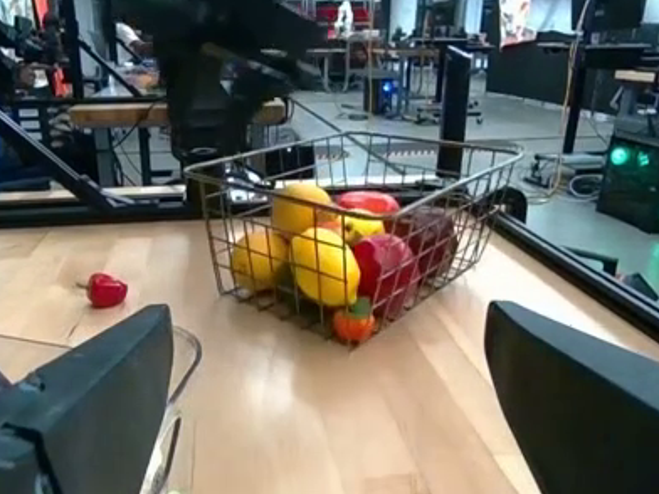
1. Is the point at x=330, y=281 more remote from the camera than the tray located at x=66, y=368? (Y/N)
Y.
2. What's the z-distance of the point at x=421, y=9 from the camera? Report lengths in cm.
467.2 cm.
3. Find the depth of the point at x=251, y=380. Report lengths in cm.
39.5 cm.
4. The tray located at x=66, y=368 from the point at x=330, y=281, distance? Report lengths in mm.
373 mm.
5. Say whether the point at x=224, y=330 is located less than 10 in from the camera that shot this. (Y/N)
N.
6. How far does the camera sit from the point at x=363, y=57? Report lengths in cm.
472.7 cm.
